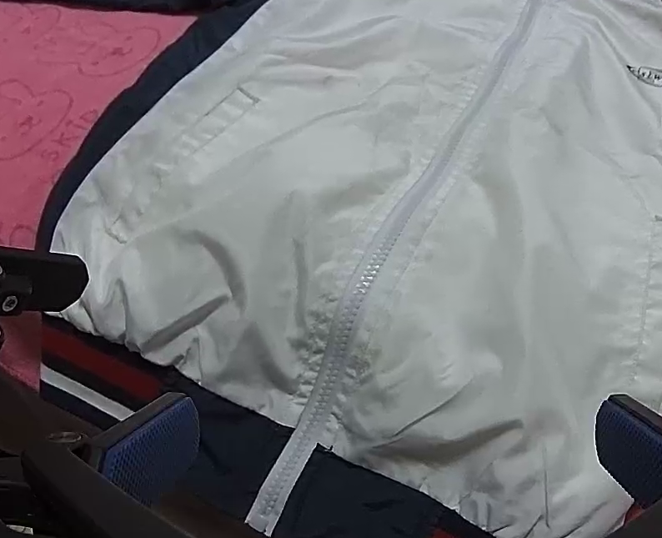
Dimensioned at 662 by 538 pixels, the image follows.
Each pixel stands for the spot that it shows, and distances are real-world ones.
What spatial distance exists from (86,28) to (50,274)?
413mm

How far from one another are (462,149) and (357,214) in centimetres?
8.4

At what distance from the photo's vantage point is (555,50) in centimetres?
42.3

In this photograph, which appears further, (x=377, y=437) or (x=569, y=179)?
(x=569, y=179)

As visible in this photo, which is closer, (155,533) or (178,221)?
(155,533)

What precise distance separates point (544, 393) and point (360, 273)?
0.101m

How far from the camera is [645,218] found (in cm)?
30.8

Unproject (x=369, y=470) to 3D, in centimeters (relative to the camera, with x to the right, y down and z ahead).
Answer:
(1.6, 9.1, 27.4)

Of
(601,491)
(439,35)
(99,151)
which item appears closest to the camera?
(601,491)

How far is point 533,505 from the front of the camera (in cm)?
23.5

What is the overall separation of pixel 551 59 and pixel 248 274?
27.5cm

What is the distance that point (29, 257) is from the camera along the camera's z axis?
0.528 ft

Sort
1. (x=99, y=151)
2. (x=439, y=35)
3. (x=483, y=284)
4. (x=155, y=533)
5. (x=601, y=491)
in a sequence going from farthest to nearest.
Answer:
1. (x=439, y=35)
2. (x=99, y=151)
3. (x=483, y=284)
4. (x=601, y=491)
5. (x=155, y=533)

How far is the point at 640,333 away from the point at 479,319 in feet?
0.252

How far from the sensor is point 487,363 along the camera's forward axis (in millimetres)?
264

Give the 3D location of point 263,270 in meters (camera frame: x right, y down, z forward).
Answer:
(-0.032, 0.001, 0.300)

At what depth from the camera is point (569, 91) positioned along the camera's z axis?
0.387m

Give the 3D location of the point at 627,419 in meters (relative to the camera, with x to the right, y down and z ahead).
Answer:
(0.058, 0.030, 0.111)

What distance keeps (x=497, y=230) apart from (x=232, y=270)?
0.133 metres

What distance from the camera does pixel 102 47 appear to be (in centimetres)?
47.2

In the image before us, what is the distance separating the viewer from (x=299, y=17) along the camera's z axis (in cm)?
45.1

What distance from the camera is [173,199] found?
333 millimetres

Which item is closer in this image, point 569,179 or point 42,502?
point 42,502
